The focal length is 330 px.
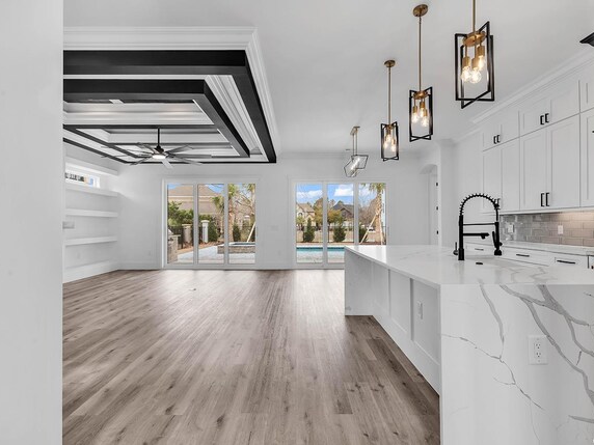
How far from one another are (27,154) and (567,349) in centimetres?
227

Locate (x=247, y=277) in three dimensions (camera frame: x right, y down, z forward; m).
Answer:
(-1.01, 1.13, 6.73)

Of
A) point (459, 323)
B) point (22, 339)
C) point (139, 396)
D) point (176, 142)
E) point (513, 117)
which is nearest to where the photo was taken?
point (22, 339)

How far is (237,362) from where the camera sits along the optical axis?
2602 millimetres

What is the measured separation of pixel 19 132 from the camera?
112cm

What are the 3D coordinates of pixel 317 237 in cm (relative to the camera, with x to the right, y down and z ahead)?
(49, 36, 808)

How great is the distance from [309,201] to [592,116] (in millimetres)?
5441

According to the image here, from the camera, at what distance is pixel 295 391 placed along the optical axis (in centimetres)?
215

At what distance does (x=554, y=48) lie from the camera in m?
3.34

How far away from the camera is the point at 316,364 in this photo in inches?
101

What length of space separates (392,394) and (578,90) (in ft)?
12.6

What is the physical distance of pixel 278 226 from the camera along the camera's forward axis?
7.99 metres

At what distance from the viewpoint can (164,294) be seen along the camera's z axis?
16.9ft

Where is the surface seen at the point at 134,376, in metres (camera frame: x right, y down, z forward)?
(-1.18, 1.12, 2.37)

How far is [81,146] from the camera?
613 centimetres

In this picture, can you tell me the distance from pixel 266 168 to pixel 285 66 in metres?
4.52

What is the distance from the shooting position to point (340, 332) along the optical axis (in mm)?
3296

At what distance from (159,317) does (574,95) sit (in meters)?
5.31

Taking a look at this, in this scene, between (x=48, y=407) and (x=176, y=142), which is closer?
(x=48, y=407)

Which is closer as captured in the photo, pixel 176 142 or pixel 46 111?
pixel 46 111

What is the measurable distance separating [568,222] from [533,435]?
3.81 metres

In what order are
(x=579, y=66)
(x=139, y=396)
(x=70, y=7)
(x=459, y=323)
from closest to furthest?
(x=459, y=323) → (x=139, y=396) → (x=70, y=7) → (x=579, y=66)

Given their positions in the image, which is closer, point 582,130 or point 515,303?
point 515,303
